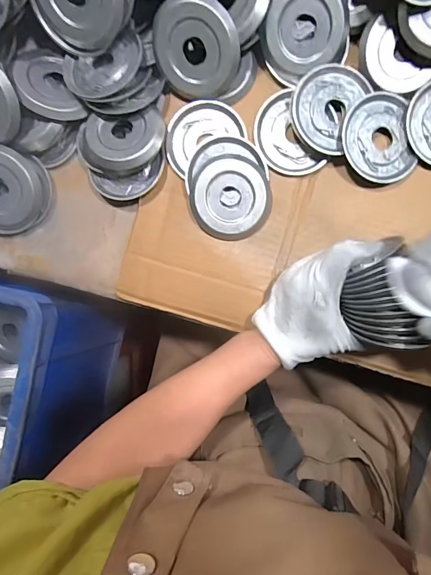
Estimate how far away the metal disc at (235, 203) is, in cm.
38.9
